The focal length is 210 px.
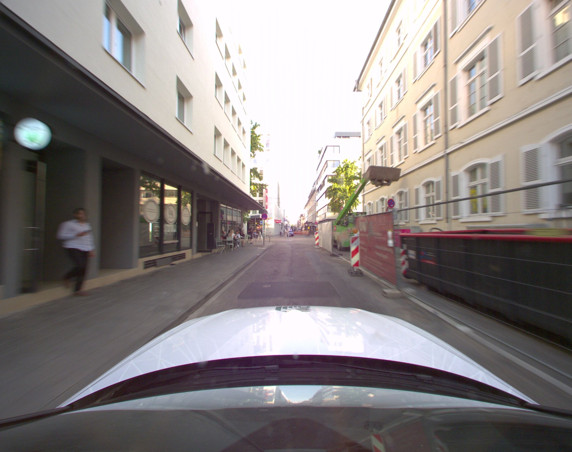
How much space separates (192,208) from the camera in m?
9.93

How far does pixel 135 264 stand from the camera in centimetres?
632

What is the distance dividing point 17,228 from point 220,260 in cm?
656

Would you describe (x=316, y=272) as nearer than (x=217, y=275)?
No

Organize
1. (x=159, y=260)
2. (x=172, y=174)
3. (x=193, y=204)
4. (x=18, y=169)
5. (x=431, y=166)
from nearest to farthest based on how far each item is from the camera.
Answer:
(x=18, y=169) < (x=159, y=260) < (x=172, y=174) < (x=193, y=204) < (x=431, y=166)

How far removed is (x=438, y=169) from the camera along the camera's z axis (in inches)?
404

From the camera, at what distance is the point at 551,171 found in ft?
19.4

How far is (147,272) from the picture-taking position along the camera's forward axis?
685cm

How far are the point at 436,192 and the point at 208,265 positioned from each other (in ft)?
35.8

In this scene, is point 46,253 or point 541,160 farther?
point 541,160

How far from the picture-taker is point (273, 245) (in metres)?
20.4

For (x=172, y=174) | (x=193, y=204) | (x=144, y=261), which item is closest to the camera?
(x=144, y=261)

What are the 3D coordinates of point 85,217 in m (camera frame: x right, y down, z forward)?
(-4.35, -0.14, 4.56)

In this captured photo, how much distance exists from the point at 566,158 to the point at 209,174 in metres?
10.7

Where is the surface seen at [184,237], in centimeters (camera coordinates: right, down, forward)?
(-489, 60, 990)

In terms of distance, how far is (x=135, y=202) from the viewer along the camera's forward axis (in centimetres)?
630

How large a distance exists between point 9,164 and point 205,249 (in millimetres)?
9607

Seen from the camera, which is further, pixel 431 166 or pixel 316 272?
pixel 431 166

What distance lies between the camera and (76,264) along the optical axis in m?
4.27

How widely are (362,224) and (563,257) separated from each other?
506 cm

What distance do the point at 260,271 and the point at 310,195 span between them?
6948 centimetres

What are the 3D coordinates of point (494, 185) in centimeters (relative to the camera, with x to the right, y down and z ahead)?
(703, -134, 734)

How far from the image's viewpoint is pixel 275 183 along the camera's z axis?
54.2 meters
